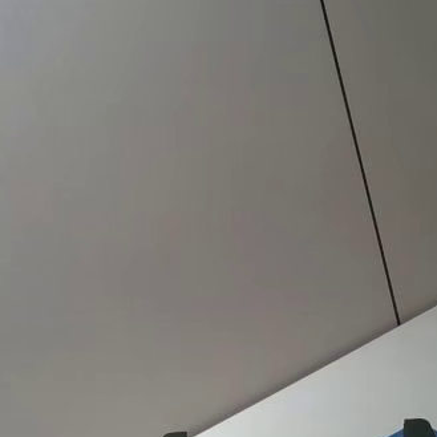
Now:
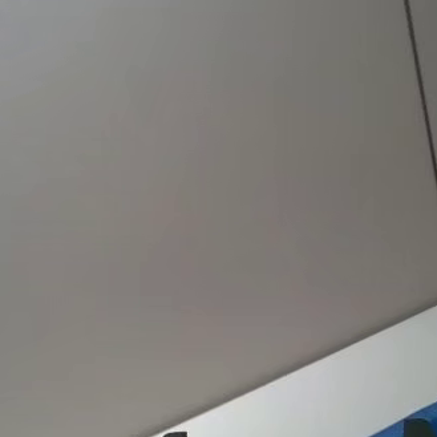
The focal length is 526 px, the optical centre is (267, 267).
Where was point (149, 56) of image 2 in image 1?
[70, 101]
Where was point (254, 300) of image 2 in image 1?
[190, 345]
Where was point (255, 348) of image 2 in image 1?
[194, 394]
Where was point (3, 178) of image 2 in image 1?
out of view
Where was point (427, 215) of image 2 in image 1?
[362, 250]
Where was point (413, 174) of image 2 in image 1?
[347, 210]
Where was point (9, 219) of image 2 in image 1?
out of view
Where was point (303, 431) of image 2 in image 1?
out of view
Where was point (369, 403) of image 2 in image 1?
out of view
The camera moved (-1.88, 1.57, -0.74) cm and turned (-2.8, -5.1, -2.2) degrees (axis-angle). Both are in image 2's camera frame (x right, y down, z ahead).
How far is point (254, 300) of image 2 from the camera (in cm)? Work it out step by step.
In image 1: (190, 345)
Lens distortion: small
Corrected for the turn = (190, 345) rotated by (2.8, 5.1, 2.2) degrees = (235, 316)
Shift in x = 235 − 254 = -19 px
Pixels from centre = 235 − 267 = -32 px
Depth = (focal length × move right − pixels from centre × move ahead) / shift = (526 × (-1.88) − (-32) × (-0.74)) / (-19) = (-988.88 − 23.68) / (-19) = -1012.56 / (-19) = 53.3 cm
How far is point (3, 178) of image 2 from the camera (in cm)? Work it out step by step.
In image 1: out of view, so can't triangulate
Depth ≈ 43.2 cm
